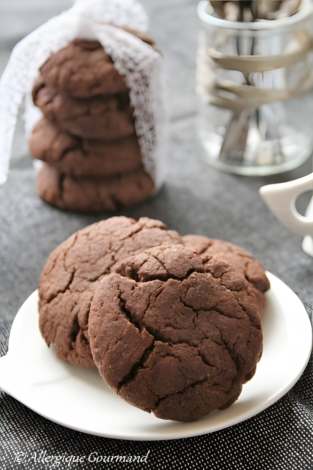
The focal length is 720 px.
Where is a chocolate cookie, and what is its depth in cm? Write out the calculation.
Location: (175, 332)
Opposite edges: (106, 277), (241, 386)
Span in pixels = √((241 − 106)² + (386 − 277)²) = 174 px
Actual span ≈ 7.0 cm
Distance from the camera = focal length × actual span / span in pixels = 720 × 7.0 / 174 = 29.0 cm
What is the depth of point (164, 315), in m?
0.292
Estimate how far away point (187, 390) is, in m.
0.285
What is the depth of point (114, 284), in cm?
30.2
